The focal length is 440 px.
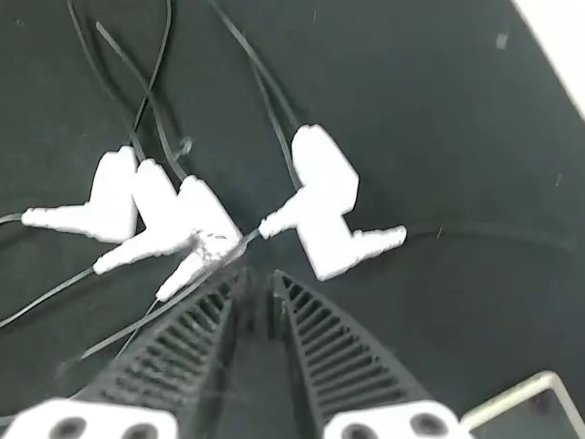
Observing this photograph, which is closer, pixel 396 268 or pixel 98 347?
pixel 98 347

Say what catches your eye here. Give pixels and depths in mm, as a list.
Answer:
- clustered plugs [167, 222]: 260 mm
- lone plug [326, 206]: 268 mm

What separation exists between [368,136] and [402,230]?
6.8cm

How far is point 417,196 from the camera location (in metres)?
0.300

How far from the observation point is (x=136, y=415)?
2.94 inches

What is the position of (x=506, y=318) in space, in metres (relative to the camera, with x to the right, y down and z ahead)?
(0.141, 0.065, 0.295)

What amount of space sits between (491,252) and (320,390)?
9.83 inches

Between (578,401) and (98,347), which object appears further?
(578,401)

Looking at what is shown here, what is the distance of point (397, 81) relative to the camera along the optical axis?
308mm

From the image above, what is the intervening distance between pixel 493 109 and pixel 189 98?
210mm

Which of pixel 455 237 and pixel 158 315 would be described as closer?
pixel 158 315

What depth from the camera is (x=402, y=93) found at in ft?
1.009

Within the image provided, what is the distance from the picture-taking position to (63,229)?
10.65 inches

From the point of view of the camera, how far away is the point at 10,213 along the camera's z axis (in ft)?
0.883

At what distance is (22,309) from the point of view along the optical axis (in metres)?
0.263

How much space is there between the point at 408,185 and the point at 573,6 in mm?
191

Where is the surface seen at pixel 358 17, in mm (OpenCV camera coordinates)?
(46, -142, 310)

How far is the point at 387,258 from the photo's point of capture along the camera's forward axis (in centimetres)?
29.3
